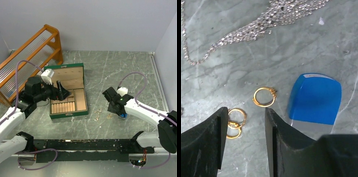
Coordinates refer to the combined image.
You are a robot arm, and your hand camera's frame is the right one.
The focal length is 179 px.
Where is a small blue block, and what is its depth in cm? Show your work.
Position in the image: (315, 99)
Endpoints: (312, 122), (318, 74)
Span in pixels = sqrt((318 - 312)^2 + (122 - 74)^2) = 48 px
Real span ≈ 4.4 cm
Depth = focal length * real span / span in pixels = 179 * 4.4 / 48 = 16.4 cm
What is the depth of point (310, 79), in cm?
15.4
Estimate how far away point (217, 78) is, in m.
0.174
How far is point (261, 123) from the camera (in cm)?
19.1
